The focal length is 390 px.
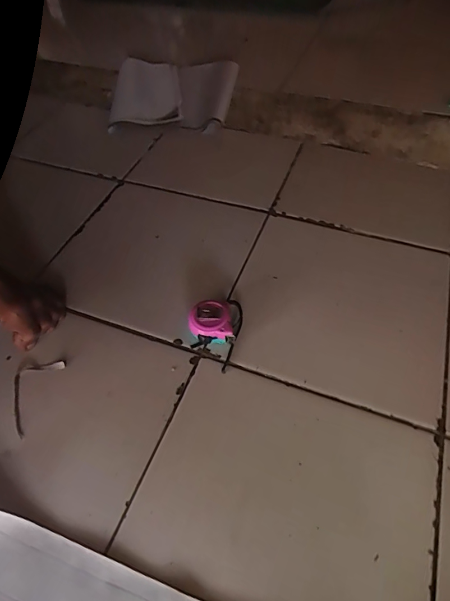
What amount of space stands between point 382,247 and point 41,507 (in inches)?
22.82

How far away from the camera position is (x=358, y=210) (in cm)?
84.8

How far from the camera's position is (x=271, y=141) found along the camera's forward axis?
808 mm

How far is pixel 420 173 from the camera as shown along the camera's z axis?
29.88 inches

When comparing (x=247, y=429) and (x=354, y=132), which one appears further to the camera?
(x=354, y=132)

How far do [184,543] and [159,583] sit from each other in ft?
0.127

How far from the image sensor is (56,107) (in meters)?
0.898

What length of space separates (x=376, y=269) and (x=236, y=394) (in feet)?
0.937

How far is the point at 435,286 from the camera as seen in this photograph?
0.564 meters

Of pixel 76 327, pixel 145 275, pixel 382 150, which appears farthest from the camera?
pixel 382 150

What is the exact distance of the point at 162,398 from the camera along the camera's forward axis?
0.483 metres

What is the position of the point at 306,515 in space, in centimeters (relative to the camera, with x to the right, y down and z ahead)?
(8.5, 22.2, 40.2)

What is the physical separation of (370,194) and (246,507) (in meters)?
0.661

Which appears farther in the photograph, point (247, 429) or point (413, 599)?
point (247, 429)

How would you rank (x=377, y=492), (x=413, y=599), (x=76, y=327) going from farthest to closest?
(x=76, y=327), (x=377, y=492), (x=413, y=599)

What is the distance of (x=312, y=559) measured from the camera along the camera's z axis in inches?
14.89

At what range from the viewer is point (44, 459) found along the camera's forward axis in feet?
1.453

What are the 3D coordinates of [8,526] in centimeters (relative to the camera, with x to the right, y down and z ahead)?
(-22.0, 23.0, 39.5)

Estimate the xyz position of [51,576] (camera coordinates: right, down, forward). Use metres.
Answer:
(-0.167, 0.265, 0.374)

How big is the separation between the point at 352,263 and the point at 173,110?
22.31 inches

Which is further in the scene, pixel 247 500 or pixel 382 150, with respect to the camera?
pixel 382 150

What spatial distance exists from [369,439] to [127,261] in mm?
431

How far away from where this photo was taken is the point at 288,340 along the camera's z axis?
20.68 inches
